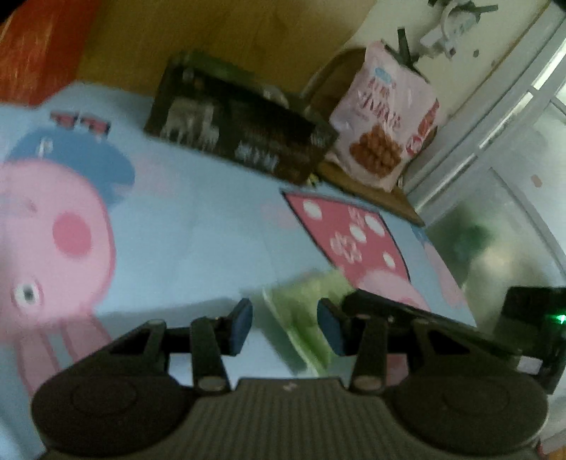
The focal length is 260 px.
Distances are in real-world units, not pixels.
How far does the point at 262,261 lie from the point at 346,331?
4.48 inches

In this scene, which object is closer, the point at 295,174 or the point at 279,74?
the point at 295,174

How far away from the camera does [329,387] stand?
0.058 metres

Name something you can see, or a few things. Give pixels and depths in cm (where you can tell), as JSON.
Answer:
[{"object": "green snack packet", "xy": [304, 315], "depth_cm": 16.8}, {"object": "dark open box", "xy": [241, 120], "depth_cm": 24.0}, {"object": "wooden stool", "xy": [370, 191], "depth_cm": 44.6}, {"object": "window", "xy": [513, 142]}]

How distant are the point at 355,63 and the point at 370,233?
296 mm

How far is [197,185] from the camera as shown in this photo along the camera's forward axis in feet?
0.719

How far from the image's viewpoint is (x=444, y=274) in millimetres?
453

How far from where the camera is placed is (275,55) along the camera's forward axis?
0.326 meters

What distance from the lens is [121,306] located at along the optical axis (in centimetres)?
12.0

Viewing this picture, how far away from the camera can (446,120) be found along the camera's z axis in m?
0.563

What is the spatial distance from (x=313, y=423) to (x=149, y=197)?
188 mm

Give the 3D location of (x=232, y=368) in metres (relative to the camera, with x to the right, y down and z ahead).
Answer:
(-0.033, 0.072, 0.136)

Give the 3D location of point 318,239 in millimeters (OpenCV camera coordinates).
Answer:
(30, -4, 270)

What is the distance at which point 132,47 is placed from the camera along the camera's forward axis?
0.767 ft

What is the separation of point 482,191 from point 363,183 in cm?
35.0

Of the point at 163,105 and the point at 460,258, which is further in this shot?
the point at 460,258

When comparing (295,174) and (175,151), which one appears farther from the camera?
(295,174)

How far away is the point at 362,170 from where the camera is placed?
446 mm
